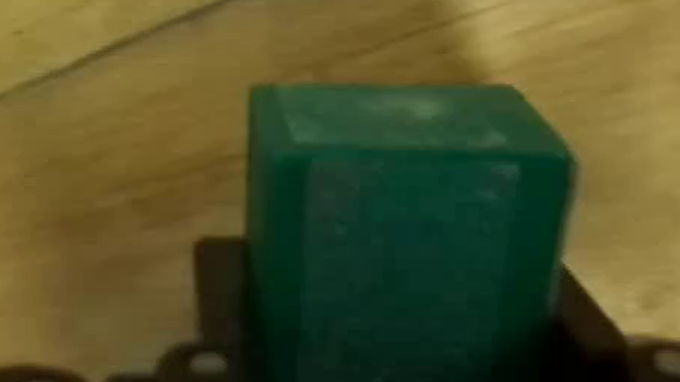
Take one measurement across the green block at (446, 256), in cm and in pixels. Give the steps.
True size ≈ 4.0 cm
Edge pixels: (246, 256), (560, 256)
Size in the image = 560 − 246 = 314 px
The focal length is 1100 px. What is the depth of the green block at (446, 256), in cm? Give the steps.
Depth = focal length × true size ÷ size in the image = 1100 × 4.0 ÷ 314 = 14.0 cm
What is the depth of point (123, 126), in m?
0.20
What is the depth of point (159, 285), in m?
0.21
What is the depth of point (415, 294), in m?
0.14
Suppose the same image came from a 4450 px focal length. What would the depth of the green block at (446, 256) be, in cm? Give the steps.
Depth = focal length × true size ÷ size in the image = 4450 × 4.0 ÷ 314 = 56.7 cm
